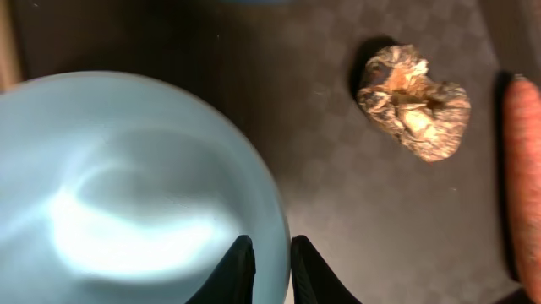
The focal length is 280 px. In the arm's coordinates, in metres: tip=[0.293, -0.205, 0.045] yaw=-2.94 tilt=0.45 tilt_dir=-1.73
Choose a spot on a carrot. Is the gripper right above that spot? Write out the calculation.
Carrot: at (522, 100)
Spot straight below the gripper: (254, 212)
Offset right in the picture ≈ 0.147 m
Offset up in the picture ≈ 0.062 m
Picture right, in the arm's axes = (cos(yaw), sin(yaw)) = (cos(-2.94), sin(-2.94)) = (-0.980, -0.200)
Picture up, in the arm's axes = (-sin(yaw), cos(yaw)) = (0.200, -0.980)
Move = offset right * picture right + offset up * picture up = 0.147 * (-0.980, -0.200) + 0.062 * (0.200, -0.980) = (-0.132, -0.090) m
Goal = tip + move = (0.293, -0.205) + (-0.132, -0.090) = (0.161, -0.295) m
Distance to move = sqrt((-0.132)^2 + (-0.090)^2) = 0.160 m
Lined up (within 0.02 m)? 0.160 >= 0.02, so no
